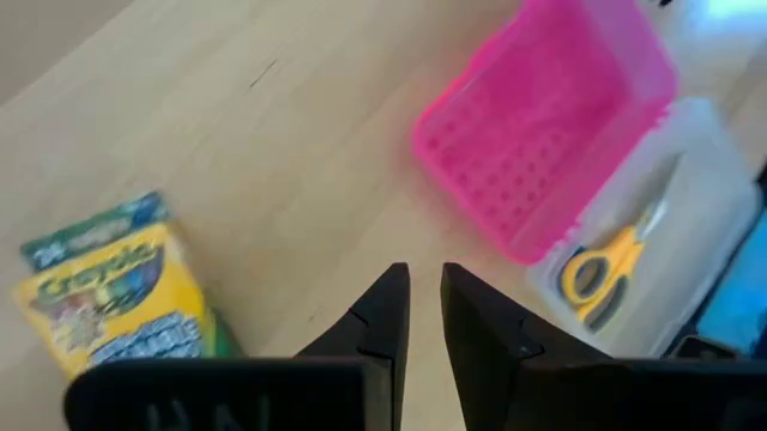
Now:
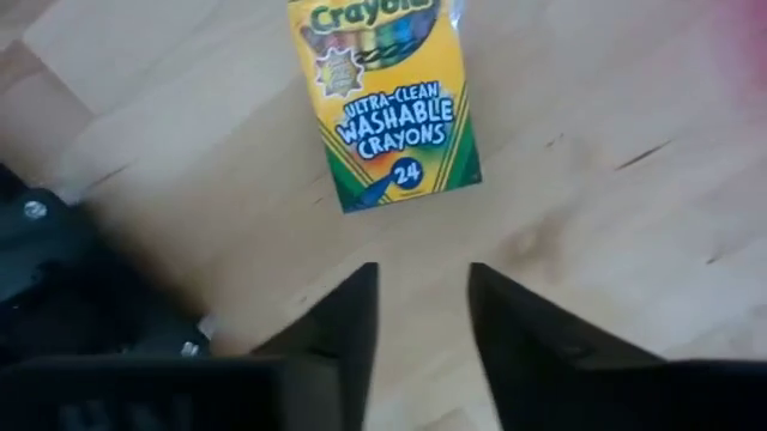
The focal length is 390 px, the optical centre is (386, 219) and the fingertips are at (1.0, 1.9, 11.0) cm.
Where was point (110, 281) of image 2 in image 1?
out of view
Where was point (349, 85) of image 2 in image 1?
[91, 336]
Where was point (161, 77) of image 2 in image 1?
out of view
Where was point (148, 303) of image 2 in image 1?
out of view
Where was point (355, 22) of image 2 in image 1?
[85, 284]
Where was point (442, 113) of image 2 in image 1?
[189, 334]
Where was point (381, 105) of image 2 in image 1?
[127, 344]
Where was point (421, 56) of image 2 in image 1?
[157, 295]
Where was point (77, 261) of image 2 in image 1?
out of view
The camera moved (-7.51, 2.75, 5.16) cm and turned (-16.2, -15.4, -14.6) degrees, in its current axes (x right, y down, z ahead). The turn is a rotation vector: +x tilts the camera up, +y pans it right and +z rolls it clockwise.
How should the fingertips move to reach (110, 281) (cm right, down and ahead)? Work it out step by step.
Match in image 1: out of view, so can't triangulate
Depth ≈ 21.0 cm
Right of the camera ≈ -15.1 cm
Down from the camera ≈ 3.4 cm
Offset = (right, down, depth) − fingertips = (-15.1, 3.4, 21.0) − (1.0, 1.9, 11.0) = (-16.1, 1.5, 10.0) cm
Between the fingers? no
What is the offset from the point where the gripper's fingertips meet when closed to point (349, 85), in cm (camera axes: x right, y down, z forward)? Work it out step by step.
Match in image 1: (91, 336)
Lens distortion: small
Corrected for the turn = (91, 336) rotated by (16.2, 15.4, 14.6) degrees = (230, 162)
Shift in x = 230 − 349 = -119 px
Pixels from centre = 230 − 386 = -156 px
Depth = (focal length × move right − pixels from centre × move ahead) / shift = (390 × (-7.51) − (-156) × 5.16) / (-119) = (-2928.9 − (-804.96)) / (-119) = -2123.94 / (-119) = 17.8 cm
Right of the camera = (x − centre x) × depth / focal length = (349 − 386) × 17.8 / 390 = -1.7 cm
Down from the camera = (y − centre y) × depth / focal length = (85 − 219) × 17.8 / 390 = -6.1 cm
Offset = (right, down, depth) − fingertips = (-1.7, -6.1, 17.8) − (1.0, 1.9, 11.0) = (-2.7, -8.0, 6.8) cm
Between the fingers? no
